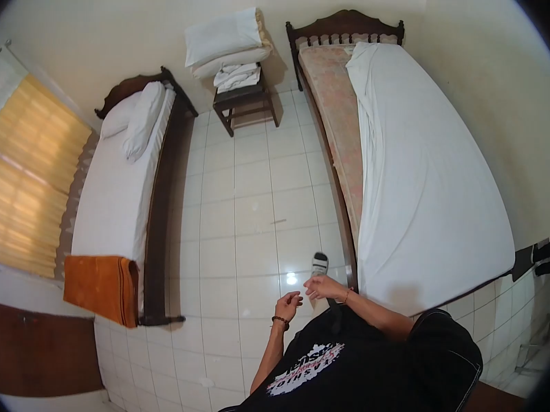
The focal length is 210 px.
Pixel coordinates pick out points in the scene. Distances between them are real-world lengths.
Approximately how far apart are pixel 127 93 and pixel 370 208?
2.315 m

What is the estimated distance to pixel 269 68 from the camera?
1756mm

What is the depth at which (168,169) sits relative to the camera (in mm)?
1544

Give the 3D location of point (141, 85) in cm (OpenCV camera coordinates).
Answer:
(-127.8, -118.6, 152.1)

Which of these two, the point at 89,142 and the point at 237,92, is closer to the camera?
the point at 237,92

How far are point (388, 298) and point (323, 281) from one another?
378mm

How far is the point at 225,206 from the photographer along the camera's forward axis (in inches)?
64.83

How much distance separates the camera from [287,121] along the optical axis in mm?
1834

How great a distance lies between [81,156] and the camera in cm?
164.4

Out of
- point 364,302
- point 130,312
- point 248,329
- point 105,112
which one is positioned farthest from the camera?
point 105,112

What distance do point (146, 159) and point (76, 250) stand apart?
1.068 meters

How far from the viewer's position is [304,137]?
1.723m

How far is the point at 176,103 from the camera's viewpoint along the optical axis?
1.715 meters

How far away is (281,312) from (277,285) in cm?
80.5

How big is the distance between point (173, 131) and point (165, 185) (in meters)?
0.535

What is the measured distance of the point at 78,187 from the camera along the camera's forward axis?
65.53 inches

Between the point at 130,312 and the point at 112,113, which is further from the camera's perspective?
the point at 112,113

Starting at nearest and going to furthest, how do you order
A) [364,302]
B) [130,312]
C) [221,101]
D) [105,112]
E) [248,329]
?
[364,302]
[130,312]
[248,329]
[221,101]
[105,112]

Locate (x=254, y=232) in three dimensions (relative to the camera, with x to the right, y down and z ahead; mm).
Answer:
(-146, 188, 1500)

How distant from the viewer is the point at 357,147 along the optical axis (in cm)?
99.4

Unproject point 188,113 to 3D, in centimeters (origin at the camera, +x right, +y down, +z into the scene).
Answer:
(-88.5, -95.9, 191.3)

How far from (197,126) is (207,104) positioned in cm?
26.9

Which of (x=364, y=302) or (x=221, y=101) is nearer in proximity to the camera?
(x=364, y=302)
